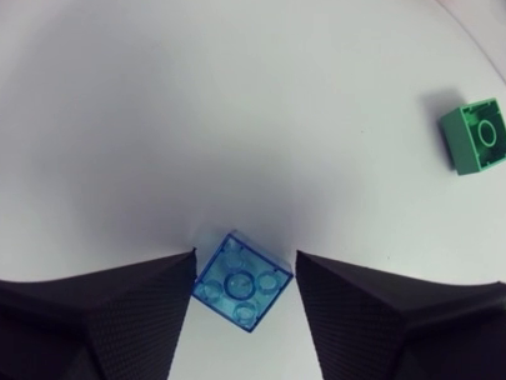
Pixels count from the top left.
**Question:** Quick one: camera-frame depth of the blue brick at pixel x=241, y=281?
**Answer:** 11.3 centimeters

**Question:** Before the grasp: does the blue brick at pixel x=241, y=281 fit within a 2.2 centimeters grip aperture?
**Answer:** nope

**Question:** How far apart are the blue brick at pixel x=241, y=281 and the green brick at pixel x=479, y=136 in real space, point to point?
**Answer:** 13.0 centimeters

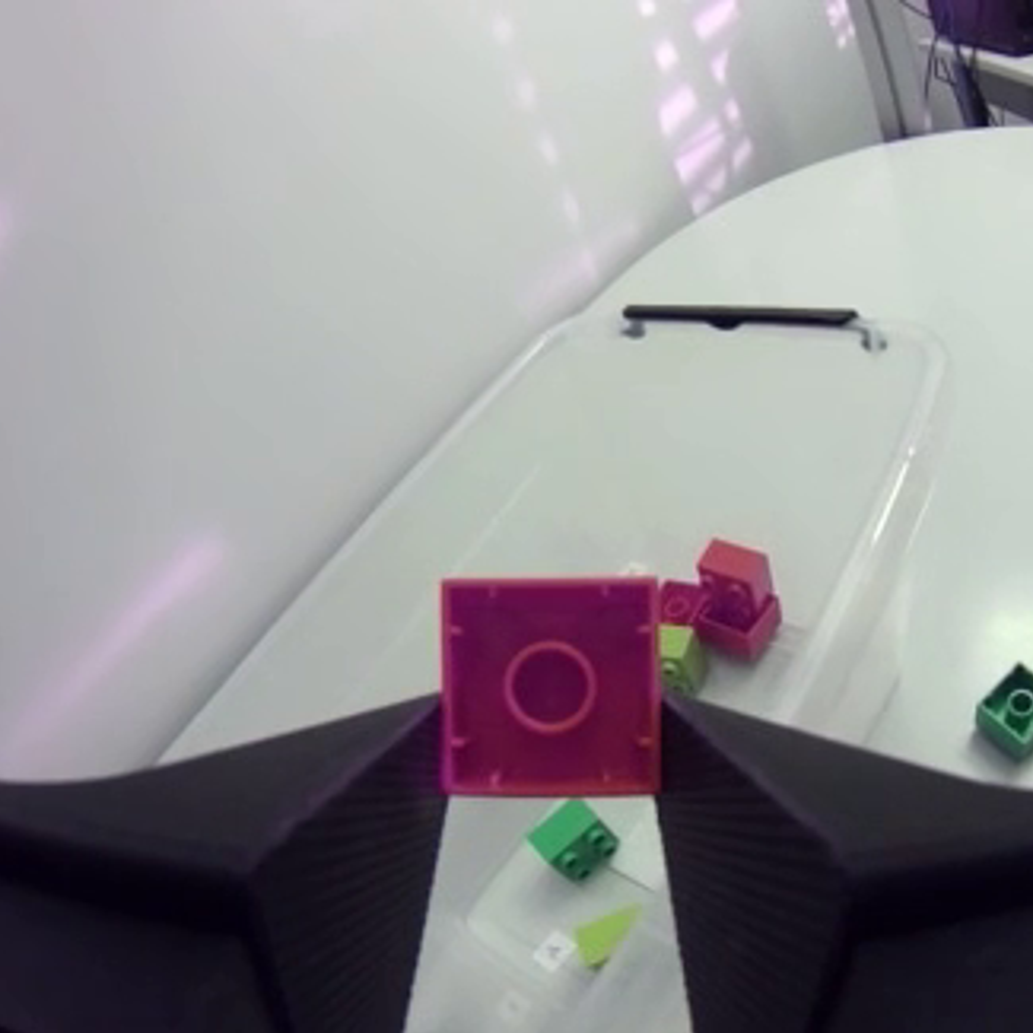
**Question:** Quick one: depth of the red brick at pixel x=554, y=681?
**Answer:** 10.2 centimeters

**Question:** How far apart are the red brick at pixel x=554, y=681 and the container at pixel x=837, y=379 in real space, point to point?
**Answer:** 20.2 centimeters

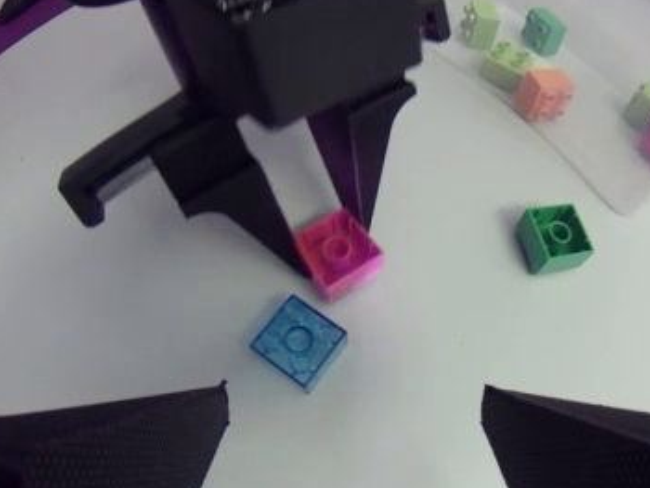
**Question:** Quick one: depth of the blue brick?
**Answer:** 18.3 centimeters

